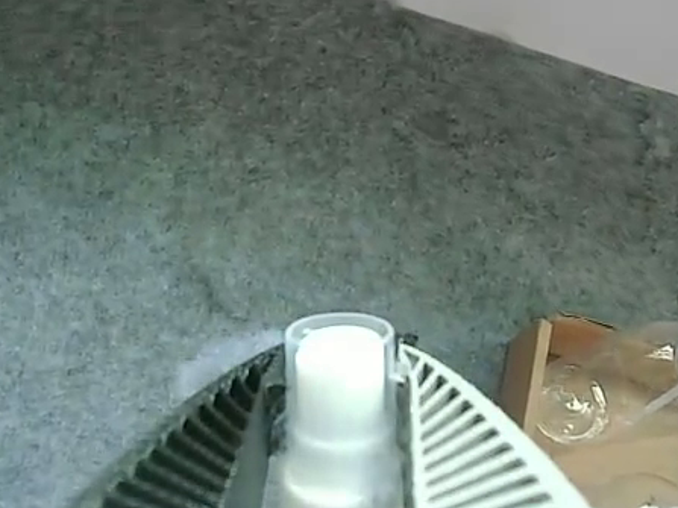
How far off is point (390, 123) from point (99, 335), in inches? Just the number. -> 6.9
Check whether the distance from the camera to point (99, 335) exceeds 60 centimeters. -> no
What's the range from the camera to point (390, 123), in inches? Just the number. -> 13.9
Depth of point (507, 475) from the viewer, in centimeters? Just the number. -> 9.6
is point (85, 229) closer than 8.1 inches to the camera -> no
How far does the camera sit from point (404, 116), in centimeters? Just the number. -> 35.6
